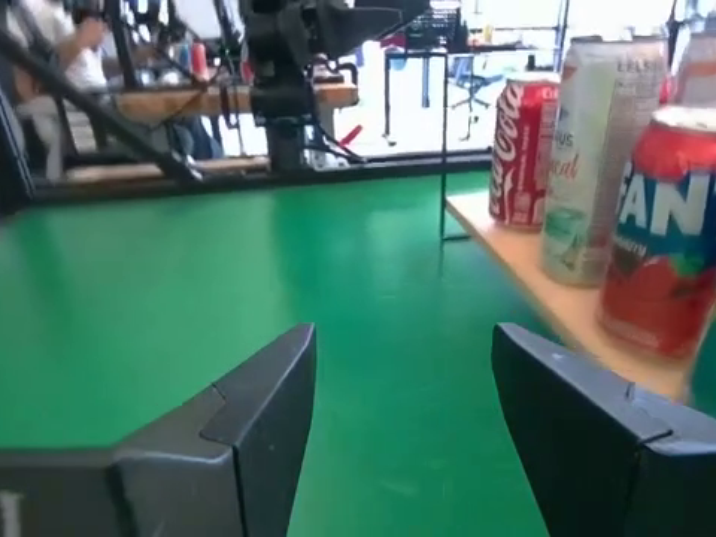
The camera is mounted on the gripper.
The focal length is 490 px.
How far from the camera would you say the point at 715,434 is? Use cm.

6.0

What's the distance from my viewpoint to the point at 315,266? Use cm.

45.3

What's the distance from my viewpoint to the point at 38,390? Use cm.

32.6

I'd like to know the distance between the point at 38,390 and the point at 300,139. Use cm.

44.5

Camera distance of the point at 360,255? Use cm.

46.4

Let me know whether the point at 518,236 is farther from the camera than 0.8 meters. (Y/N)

N.

